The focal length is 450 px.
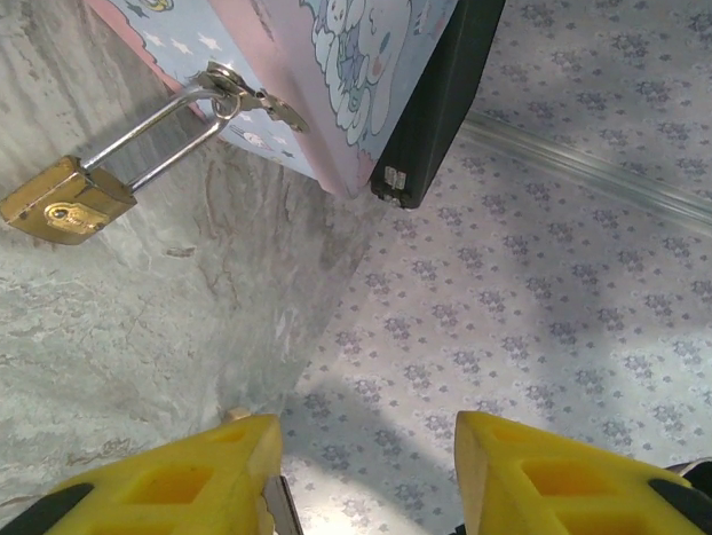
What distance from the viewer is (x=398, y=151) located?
437mm

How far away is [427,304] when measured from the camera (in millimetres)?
763

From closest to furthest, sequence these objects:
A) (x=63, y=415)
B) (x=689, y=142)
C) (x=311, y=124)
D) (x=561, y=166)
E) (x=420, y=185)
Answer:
(x=311, y=124)
(x=63, y=415)
(x=420, y=185)
(x=689, y=142)
(x=561, y=166)

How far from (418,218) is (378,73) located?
65.5 centimetres

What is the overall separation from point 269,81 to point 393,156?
0.342 meters

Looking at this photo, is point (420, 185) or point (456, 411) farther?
point (456, 411)

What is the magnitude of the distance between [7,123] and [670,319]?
2.918 ft

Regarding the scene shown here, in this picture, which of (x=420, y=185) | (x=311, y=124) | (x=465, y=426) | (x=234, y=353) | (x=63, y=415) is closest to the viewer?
(x=465, y=426)

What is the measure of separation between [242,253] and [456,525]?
56.8 centimetres

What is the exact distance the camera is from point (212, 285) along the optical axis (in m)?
0.287

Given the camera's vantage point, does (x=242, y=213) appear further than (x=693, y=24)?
No

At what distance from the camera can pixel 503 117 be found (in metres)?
0.800

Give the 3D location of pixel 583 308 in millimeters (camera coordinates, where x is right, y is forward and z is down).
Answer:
(384, 757, 69)

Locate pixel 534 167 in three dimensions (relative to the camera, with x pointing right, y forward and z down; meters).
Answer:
(0.333, 0.840, -0.186)

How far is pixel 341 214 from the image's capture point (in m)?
0.499

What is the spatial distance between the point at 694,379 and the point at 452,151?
0.552m

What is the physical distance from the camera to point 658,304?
75.6 cm

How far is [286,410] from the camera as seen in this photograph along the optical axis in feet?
2.337

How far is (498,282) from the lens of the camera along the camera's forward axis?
774mm

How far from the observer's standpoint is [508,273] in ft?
2.555

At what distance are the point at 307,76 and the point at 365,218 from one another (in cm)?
49.7

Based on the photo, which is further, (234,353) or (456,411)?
(456,411)

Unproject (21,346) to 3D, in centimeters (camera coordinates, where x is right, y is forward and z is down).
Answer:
(-12.7, 16.7, 3.0)
